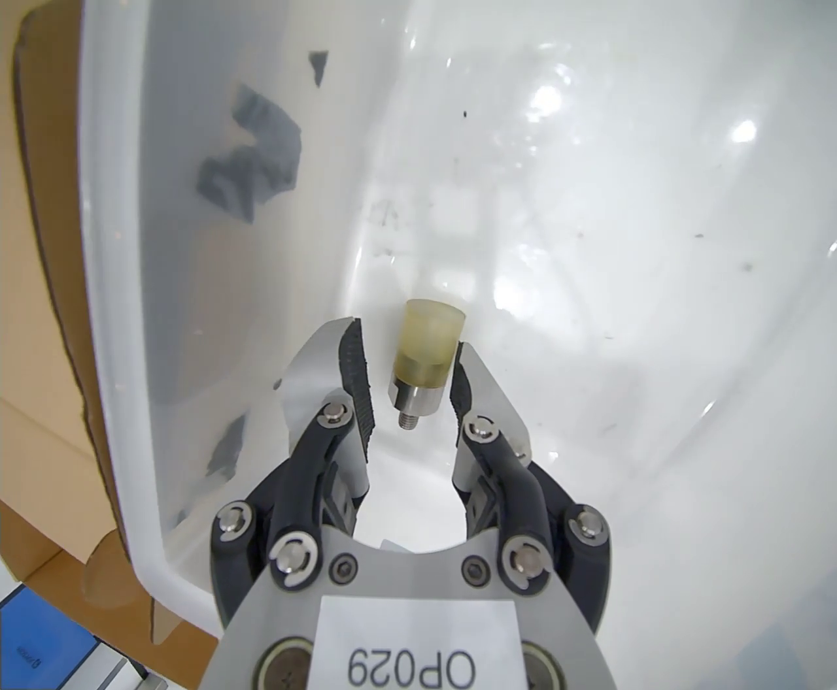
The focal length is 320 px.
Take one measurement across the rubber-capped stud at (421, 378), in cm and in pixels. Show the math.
True size ≈ 5.9 cm
Edges: (411, 429), (437, 302)
Size in the image = √((437 − 411)² + (429 − 302)²) = 130 px
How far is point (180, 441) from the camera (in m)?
0.09
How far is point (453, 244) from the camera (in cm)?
12.9
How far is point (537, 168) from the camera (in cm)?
11.3
